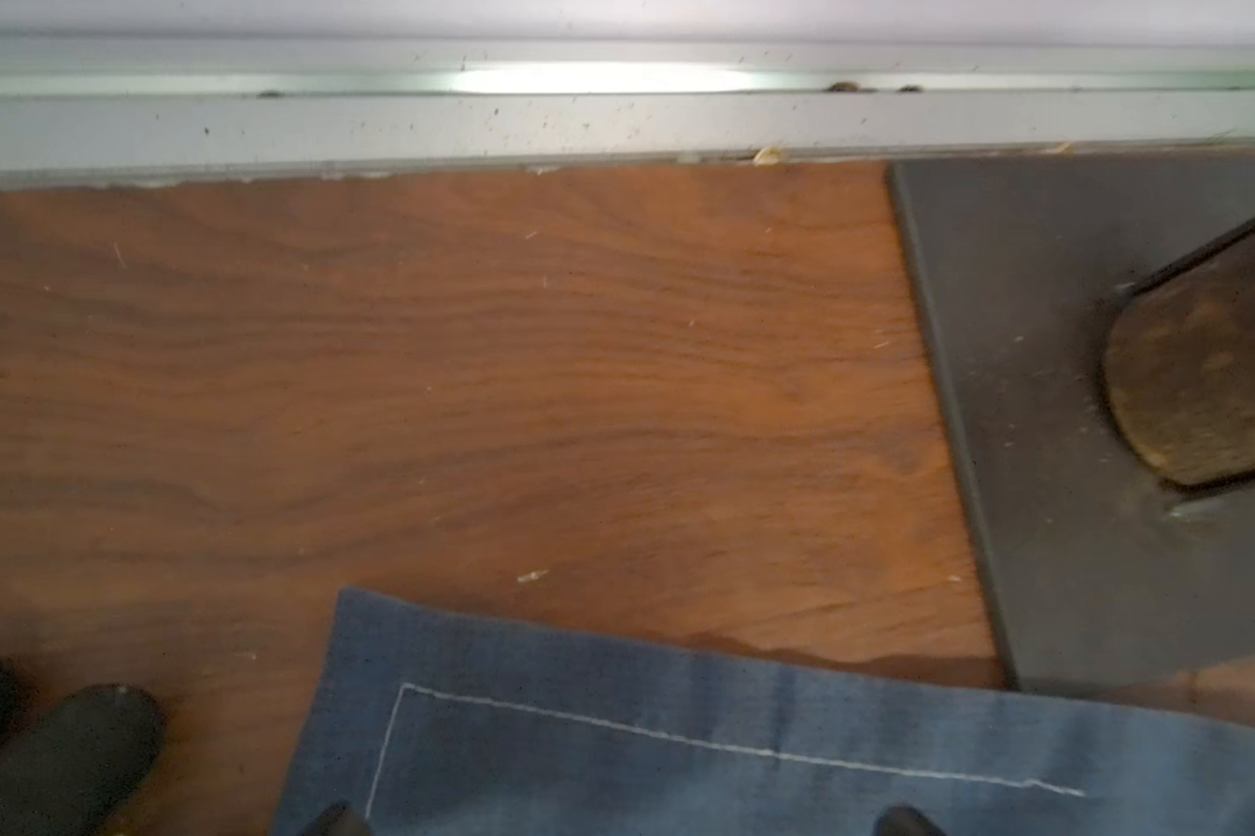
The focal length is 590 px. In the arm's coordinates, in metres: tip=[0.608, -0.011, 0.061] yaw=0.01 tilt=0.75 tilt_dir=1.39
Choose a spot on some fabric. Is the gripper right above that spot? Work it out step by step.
Fabric: pixel (616, 801)
Going straight down, the gripper lands at: (583, 748)
Offset right in the image ≈ 0.007 m
Offset up in the image ≈ -0.011 m
Image right, in the arm's axes = (cos(yaw), sin(yaw)) = (cos(0.01), sin(0.01)) = (1.000, 0.010)
Image up, in the arm's axes = (-sin(yaw), cos(yaw)) = (-0.010, 1.000)
Move = offset right · image right + offset up · image up = 0.007 · (1.000, 0.010) + (-0.011) · (-0.010, 1.000) = (0.007, -0.011) m
Goal = tip + move = (0.608, -0.011) + (0.007, -0.011) = (0.615, -0.022) m
Length of the move = √(0.007² + (-0.011)²) = 0.013 m
Lined up (within 0.02 m)? 0.013 < 0.02, so yes
